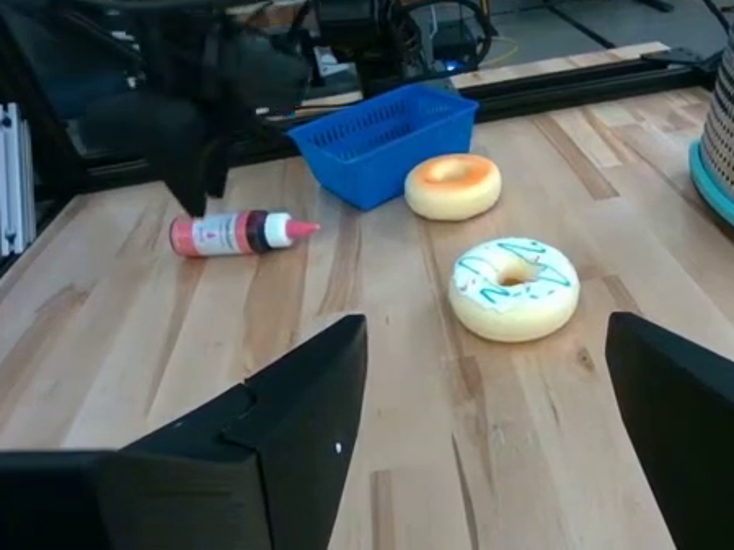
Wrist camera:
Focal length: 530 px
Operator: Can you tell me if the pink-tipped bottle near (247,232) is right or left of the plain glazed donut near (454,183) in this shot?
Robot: left
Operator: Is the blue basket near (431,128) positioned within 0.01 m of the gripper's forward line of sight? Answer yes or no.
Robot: no
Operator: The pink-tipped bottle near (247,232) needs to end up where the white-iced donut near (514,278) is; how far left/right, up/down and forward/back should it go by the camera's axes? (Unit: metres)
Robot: right: 0.202 m, down: 0.032 m, back: 0.078 m
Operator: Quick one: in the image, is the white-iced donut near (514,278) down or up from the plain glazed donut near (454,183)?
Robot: down
